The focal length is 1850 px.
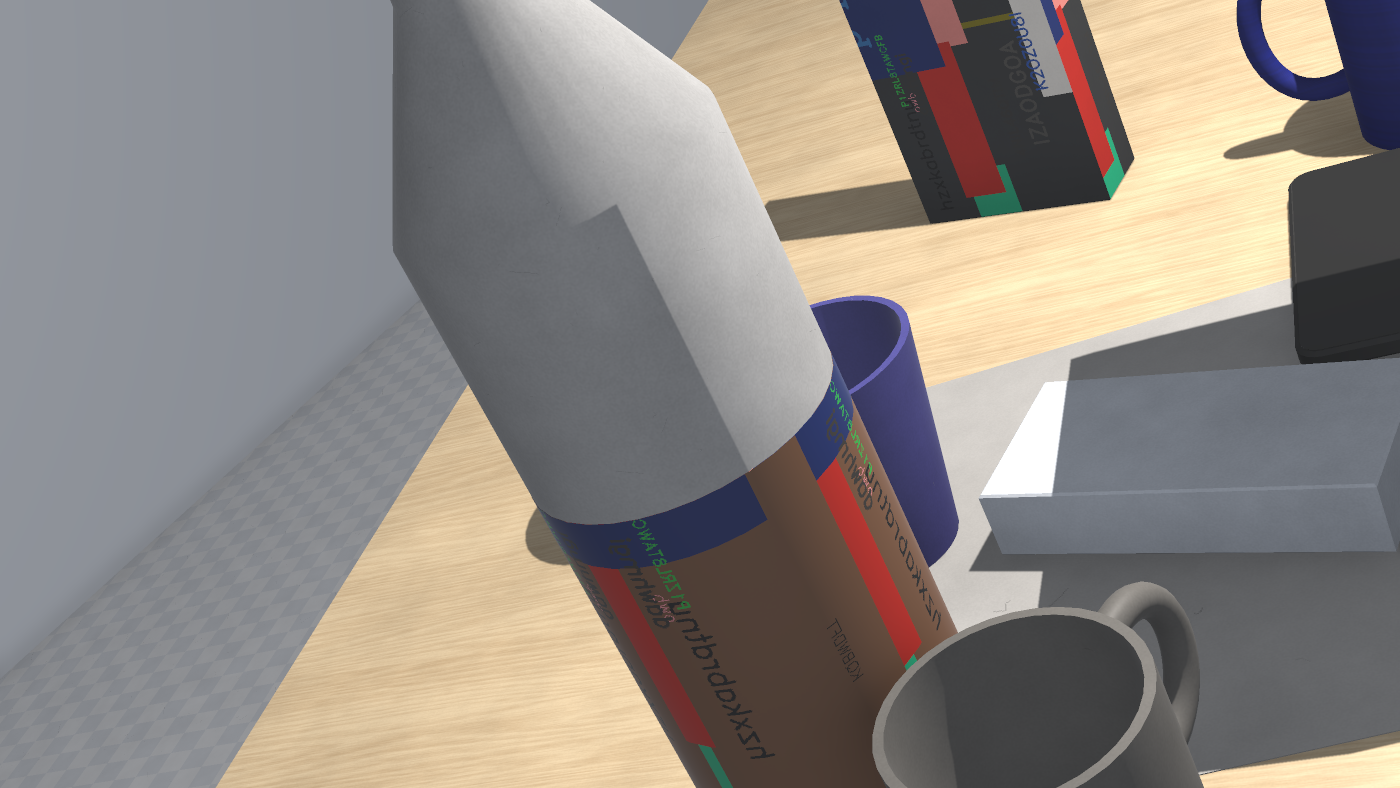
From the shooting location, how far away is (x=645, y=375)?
0.44 meters

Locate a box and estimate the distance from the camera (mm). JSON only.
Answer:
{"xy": [1206, 463], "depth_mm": 598}

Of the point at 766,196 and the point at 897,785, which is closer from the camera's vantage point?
the point at 897,785

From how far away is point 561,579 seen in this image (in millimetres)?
761

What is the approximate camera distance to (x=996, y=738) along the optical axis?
50.3cm

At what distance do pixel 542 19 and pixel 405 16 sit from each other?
0.03 metres

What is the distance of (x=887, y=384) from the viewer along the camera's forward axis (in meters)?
0.62

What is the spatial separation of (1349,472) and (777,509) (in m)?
0.21

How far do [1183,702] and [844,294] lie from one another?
15.37 inches

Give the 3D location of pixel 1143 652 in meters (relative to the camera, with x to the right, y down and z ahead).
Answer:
(0.109, 0.063, 0.454)

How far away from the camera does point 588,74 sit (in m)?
0.42

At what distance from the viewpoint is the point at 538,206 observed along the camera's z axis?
0.42m

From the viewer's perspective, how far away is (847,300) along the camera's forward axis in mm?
671

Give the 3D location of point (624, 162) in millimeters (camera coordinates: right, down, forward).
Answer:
(-17, -53, 420)

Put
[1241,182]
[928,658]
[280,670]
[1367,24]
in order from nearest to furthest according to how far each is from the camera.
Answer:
1. [928,658]
2. [1367,24]
3. [1241,182]
4. [280,670]

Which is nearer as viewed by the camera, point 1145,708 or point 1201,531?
point 1145,708

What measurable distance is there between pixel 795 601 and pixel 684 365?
73 millimetres

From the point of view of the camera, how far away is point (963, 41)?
0.82 m
